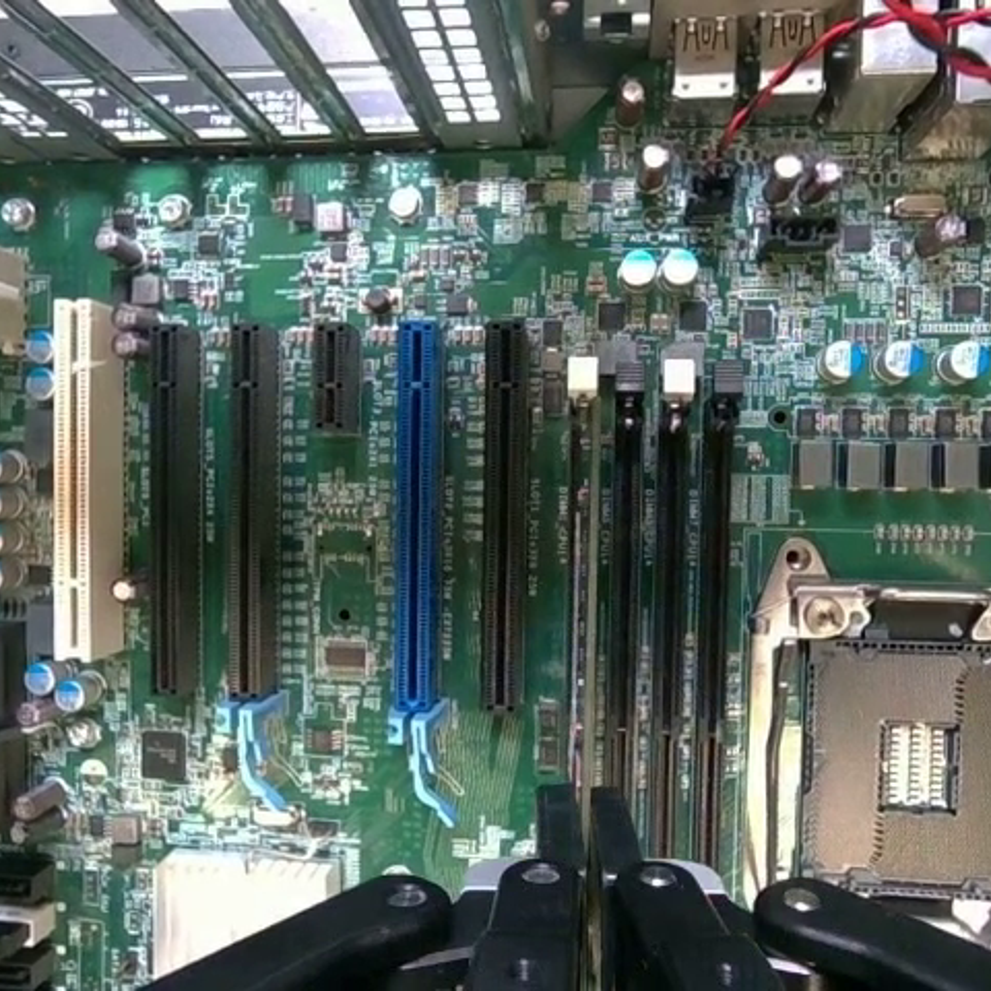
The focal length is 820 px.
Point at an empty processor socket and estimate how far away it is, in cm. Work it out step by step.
Location: (921, 764)
Edges: (916, 895), (926, 643)
Size in pixels = sqrt((926 - 916)**2 + (895 - 643)**2) = 252 px
Real size ~ 5.9 cm
Distance = focal length * real size / size in pixels = 820 * 5.9 / 252 = 19.2 cm
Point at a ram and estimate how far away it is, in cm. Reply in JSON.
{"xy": [585, 620], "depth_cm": 19.1}
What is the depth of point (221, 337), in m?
0.20
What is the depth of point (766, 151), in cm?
18.6
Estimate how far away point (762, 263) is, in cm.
18.7
